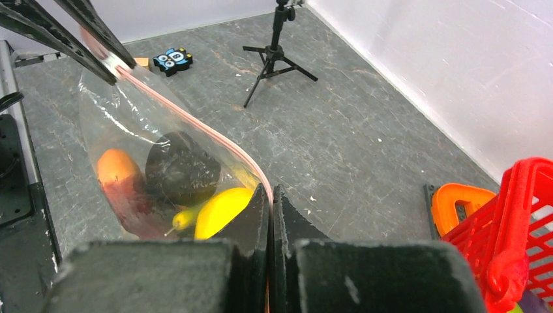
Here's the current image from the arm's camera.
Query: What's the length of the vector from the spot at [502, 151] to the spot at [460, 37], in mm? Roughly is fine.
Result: about 237 mm
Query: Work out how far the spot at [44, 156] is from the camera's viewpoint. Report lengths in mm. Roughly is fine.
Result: about 439 mm
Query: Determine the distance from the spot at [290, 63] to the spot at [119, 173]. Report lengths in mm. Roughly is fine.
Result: about 465 mm
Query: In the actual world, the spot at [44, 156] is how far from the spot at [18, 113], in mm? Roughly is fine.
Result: about 104 mm
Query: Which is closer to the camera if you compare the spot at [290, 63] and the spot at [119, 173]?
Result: the spot at [119, 173]
